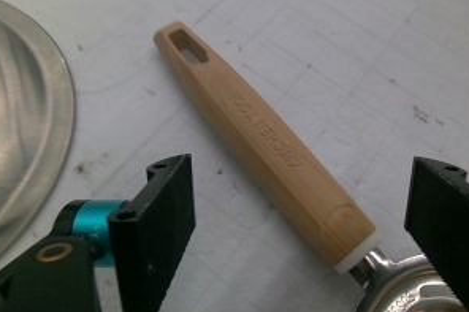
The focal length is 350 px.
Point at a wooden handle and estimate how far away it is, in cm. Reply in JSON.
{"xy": [316, 205], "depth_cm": 11.5}
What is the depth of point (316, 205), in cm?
11.5
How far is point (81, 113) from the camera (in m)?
0.138
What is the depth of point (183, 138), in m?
0.139
